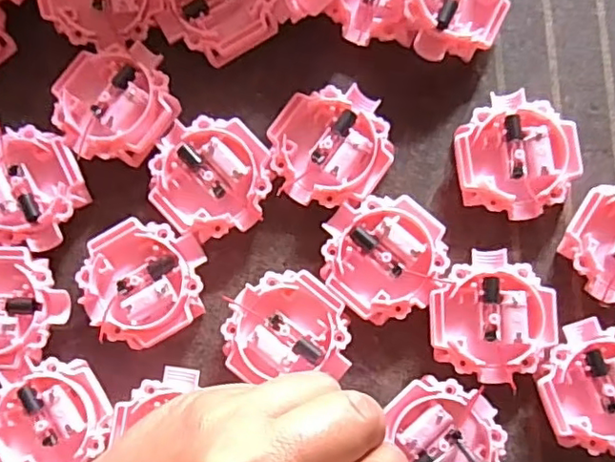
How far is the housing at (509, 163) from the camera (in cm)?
26.3
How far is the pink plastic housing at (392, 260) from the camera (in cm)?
25.7
